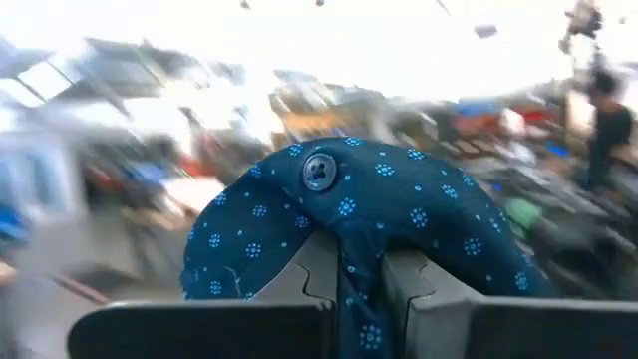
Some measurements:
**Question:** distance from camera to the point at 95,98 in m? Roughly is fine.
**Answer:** about 3.3 m

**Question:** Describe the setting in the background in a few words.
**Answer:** a bright, cluttered indoor workspace, blurred

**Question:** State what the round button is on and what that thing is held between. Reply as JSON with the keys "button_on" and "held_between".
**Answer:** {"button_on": "dark patterned fabric", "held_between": "gripper jaws"}

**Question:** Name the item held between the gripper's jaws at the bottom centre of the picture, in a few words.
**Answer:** dark blue patterned fabric

